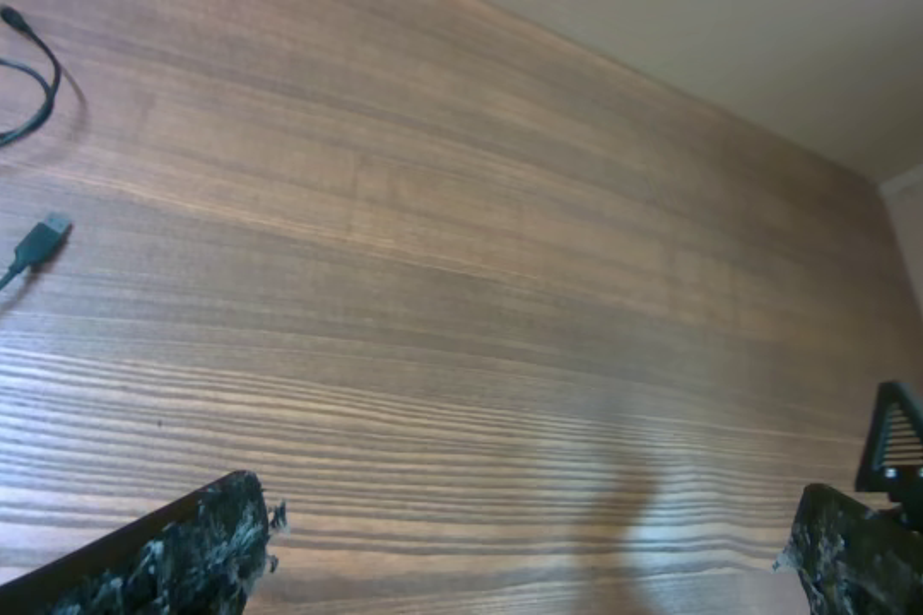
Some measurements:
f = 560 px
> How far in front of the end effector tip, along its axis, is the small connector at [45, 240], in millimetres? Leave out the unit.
275
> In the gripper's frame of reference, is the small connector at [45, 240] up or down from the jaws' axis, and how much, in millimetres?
down 47
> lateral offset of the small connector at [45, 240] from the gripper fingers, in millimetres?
left 326
